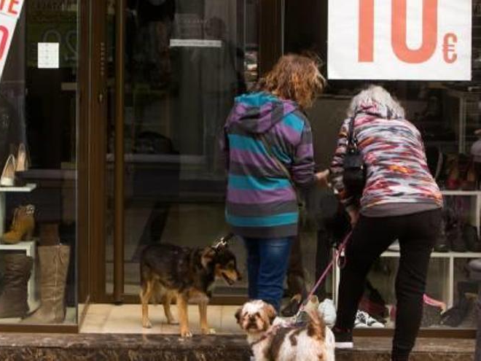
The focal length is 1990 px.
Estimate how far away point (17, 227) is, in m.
11.52
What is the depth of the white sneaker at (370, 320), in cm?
1126.0
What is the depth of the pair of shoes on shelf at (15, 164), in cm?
1145.7
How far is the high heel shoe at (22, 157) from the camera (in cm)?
1143.0
